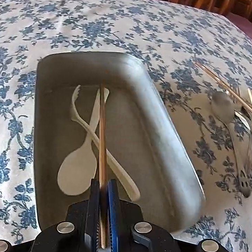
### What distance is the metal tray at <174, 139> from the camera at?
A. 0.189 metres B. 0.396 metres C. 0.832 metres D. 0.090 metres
A

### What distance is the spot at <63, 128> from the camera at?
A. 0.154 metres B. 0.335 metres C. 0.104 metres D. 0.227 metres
D

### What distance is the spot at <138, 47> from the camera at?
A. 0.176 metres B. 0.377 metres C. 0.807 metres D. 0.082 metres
B

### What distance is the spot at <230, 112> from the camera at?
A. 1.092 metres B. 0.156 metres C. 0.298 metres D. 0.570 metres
C

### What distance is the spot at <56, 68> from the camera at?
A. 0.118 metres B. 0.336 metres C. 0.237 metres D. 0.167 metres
C

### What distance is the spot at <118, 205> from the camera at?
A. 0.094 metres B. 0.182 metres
A

